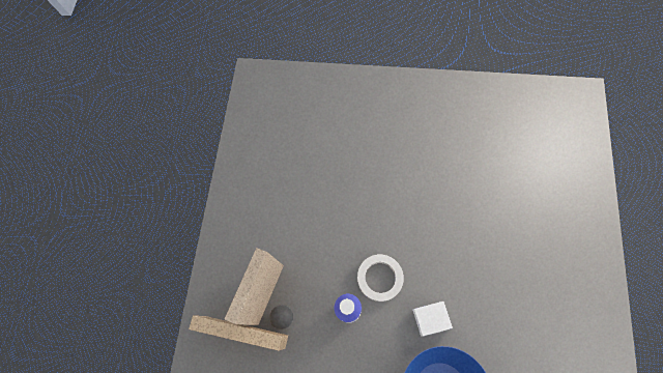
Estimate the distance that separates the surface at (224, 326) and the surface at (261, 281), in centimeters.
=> approximately 14.5 cm
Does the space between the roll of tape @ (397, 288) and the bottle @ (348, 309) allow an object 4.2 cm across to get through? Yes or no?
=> no
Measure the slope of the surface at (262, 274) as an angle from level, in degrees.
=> approximately 89 deg
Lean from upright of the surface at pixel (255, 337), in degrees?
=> approximately 89 deg
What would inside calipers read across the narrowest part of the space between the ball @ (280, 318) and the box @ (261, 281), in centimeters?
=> approximately 2.3 cm
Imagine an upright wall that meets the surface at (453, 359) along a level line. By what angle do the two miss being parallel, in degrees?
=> approximately 31 deg
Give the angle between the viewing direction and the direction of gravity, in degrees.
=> approximately 19 deg
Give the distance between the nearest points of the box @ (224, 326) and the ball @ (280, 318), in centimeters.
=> approximately 1.0 cm
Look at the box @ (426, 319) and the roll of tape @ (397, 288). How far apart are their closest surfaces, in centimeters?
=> approximately 5.2 cm
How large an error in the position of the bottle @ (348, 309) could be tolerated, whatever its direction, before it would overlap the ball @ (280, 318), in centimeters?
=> approximately 10.5 cm
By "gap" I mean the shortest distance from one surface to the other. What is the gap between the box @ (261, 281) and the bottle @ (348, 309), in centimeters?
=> approximately 16.7 cm
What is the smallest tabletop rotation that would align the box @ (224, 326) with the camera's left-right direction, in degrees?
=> approximately 12 deg
